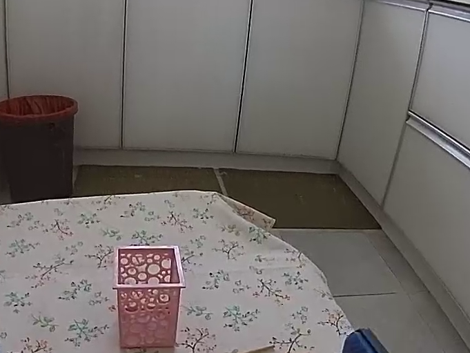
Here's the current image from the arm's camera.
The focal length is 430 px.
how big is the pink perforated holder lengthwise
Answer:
About 0.120 meters.
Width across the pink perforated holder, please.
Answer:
About 0.067 meters.
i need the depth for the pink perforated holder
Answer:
About 0.512 meters.
